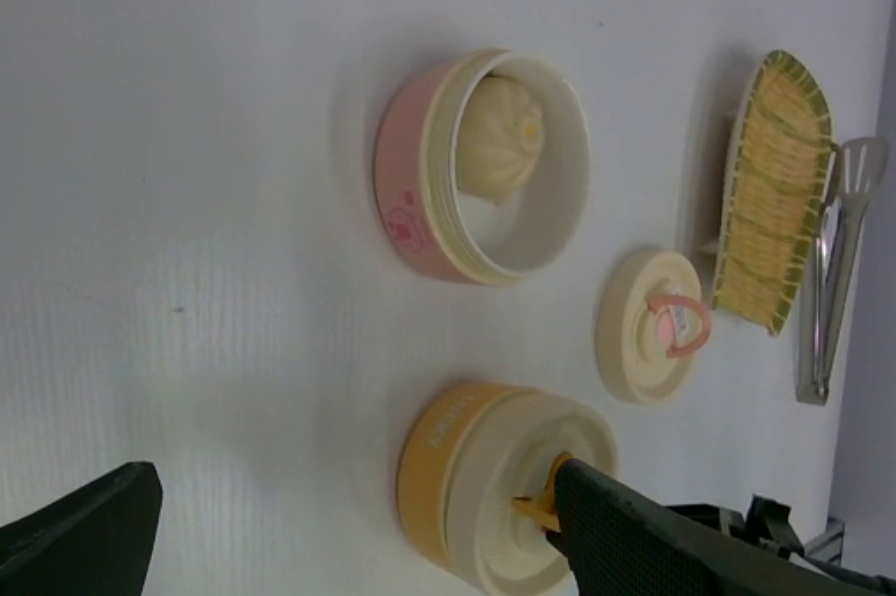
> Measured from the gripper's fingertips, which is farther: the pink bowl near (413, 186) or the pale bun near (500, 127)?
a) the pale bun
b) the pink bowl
a
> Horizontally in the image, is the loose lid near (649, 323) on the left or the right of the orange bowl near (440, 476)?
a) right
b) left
a
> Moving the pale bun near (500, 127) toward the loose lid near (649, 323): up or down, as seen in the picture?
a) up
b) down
b
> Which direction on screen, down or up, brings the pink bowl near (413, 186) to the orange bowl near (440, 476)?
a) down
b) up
a
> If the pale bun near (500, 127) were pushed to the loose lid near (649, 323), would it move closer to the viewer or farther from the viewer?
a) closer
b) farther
b
